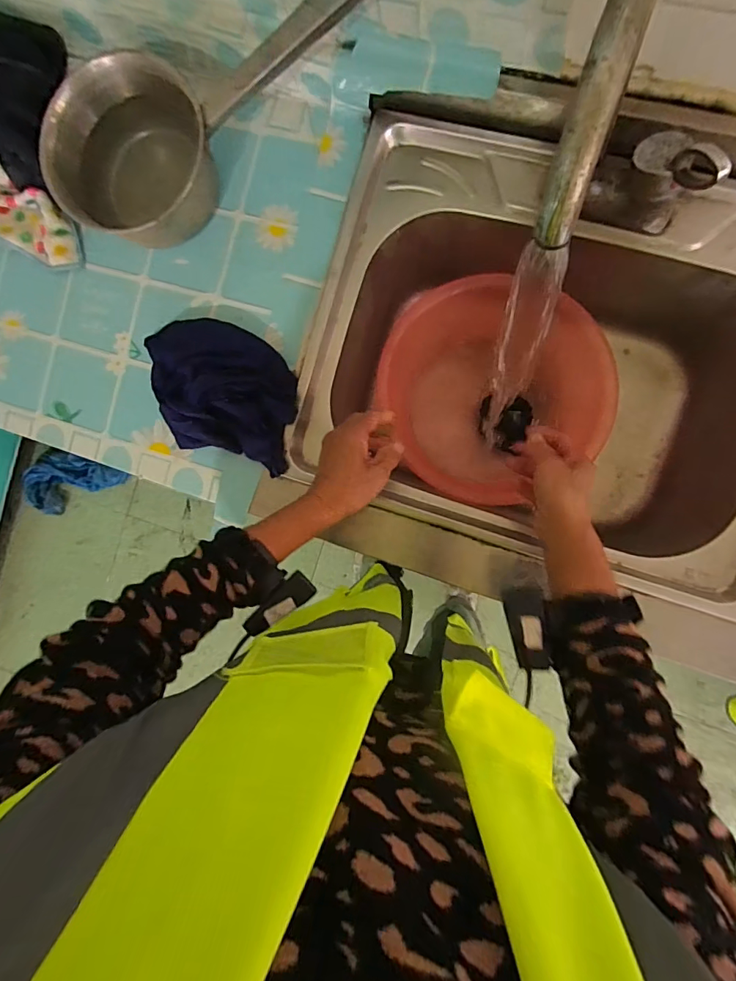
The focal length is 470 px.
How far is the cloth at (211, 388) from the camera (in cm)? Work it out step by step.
Opposite edges: (145, 339), (285, 472)
Physical size ≈ 22.3 cm
Apparent size = √((285 − 145)² + (472 − 339)²) = 193 px
Depth = focal length × physical size / apparent size = 470 × 22.3 / 193 = 54.3 cm
